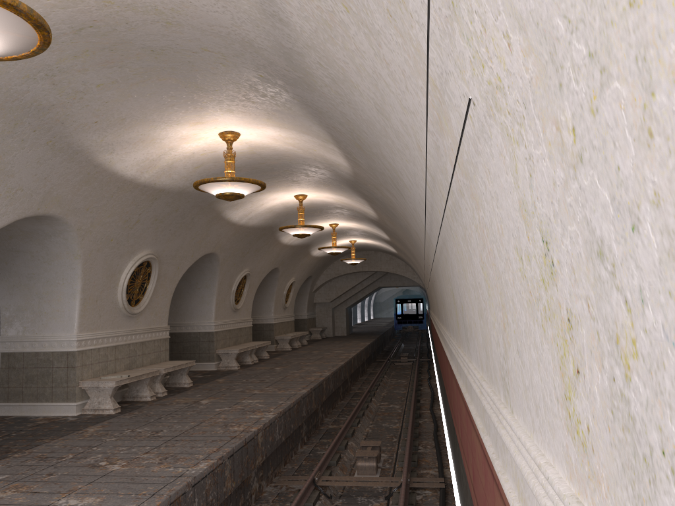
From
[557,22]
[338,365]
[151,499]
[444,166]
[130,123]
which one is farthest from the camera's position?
[338,365]

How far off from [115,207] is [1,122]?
302cm

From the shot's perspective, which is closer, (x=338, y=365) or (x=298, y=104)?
(x=298, y=104)

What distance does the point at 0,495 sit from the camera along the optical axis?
5077 mm

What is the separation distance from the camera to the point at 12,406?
9.08 meters

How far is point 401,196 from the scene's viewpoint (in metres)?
6.34

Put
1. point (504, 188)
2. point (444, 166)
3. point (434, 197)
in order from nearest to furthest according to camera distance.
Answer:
1. point (504, 188)
2. point (444, 166)
3. point (434, 197)

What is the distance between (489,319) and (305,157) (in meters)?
7.42

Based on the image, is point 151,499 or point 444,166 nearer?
point 444,166

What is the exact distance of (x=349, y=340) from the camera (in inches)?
990

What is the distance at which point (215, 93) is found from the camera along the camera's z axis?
664cm

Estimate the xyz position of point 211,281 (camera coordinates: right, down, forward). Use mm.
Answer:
(-3178, 709, 14794)

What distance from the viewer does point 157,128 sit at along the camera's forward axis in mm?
7550

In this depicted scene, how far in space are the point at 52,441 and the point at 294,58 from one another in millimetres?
5598

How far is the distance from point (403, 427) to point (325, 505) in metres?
4.71

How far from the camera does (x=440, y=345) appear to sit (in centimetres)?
1023

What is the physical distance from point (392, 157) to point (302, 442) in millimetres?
7667

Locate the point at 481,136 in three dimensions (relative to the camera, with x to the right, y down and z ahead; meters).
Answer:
(0.32, -0.26, 1.31)

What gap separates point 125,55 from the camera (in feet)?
18.4

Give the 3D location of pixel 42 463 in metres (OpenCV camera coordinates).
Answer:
(-3.09, 2.21, 6.13)

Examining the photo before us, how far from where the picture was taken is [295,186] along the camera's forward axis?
12.0 meters

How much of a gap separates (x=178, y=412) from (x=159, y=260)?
340 centimetres

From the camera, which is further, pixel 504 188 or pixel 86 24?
pixel 86 24
